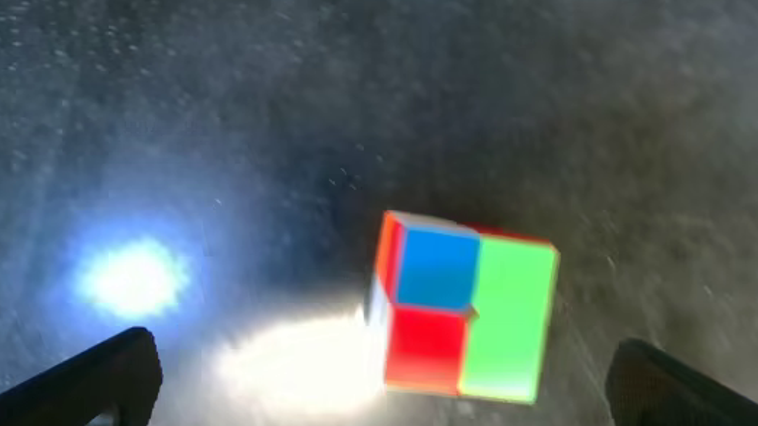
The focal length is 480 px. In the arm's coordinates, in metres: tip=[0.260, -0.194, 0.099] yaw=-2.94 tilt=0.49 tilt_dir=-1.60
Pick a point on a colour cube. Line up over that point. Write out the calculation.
Colour cube: at (463, 289)
Going straight down, the gripper lands at: (359, 267)
Offset right in the image ≈ 0.028 m
Offset up in the image ≈ 0.002 m
Image right, in the arm's axes = (cos(yaw), sin(yaw)) = (cos(-2.94), sin(-2.94)) = (-0.980, -0.200)
Image up, in the arm's axes = (-sin(yaw), cos(yaw)) = (0.200, -0.980)
Move = offset right * image right + offset up * image up = 0.028 * (-0.980, -0.200) + 0.002 * (0.200, -0.980) = (-0.027, -0.008) m
Target = tip + move = (0.260, -0.194) + (-0.027, -0.008) = (0.233, -0.202) m
Length of the move = sqrt((-0.027)^2 + (-0.008)^2) = 0.028 m
Lined up before moving (within 0.02 m)? 0.028 >= 0.02, so no
